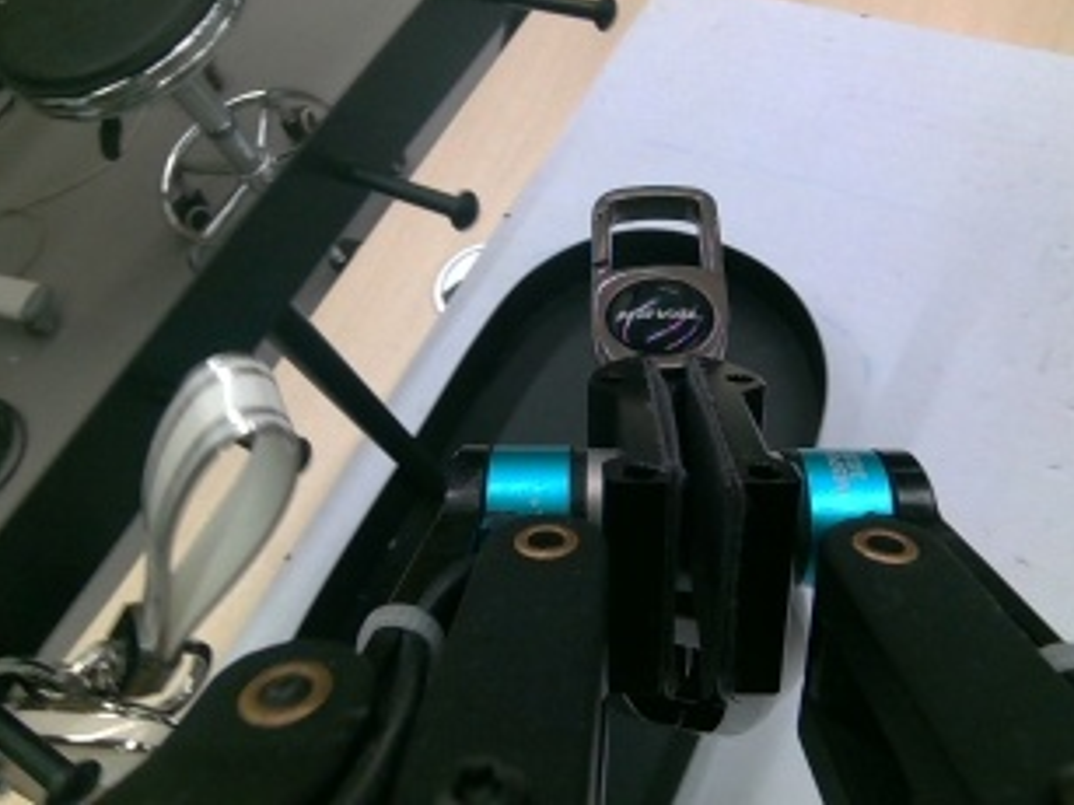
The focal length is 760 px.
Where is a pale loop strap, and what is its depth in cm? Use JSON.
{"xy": [225, 411], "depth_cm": 12.0}
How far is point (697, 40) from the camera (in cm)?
45.8
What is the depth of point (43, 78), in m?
0.87
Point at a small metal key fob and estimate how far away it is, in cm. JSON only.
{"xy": [659, 306], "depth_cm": 14.5}
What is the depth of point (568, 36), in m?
0.49
